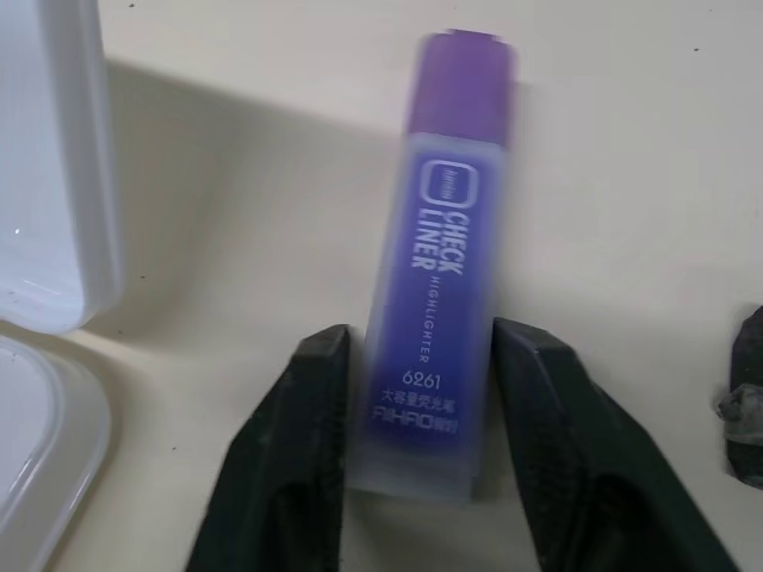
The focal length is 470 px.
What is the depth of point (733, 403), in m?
0.094
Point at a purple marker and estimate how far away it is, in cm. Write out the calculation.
Position in the image: (435, 359)
Edge pixels: (382, 257), (494, 270)
Span in the image = √((494 − 382)² + (270 − 257)²) = 113 px
Actual span ≈ 2.2 cm
Distance = focal length × actual span / span in the image = 470 × 2.2 / 113 = 9.2 cm
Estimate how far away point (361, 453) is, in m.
0.084
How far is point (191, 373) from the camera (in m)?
0.101
